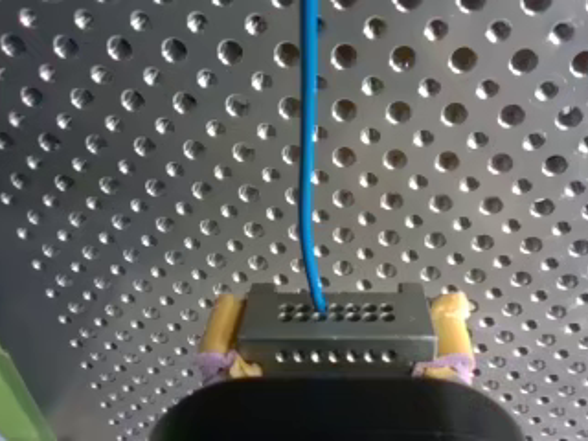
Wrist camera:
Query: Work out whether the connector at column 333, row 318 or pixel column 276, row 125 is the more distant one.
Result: Pixel column 276, row 125
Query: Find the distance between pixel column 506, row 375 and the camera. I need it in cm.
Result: Roughly 28.4 centimeters
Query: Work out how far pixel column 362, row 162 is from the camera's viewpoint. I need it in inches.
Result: Roughly 8.5 inches
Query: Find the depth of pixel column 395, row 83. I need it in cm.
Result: Roughly 19.5 centimeters
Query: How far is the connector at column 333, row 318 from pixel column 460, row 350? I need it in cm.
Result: Roughly 2.7 centimeters
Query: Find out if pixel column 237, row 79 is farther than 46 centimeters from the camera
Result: Nope
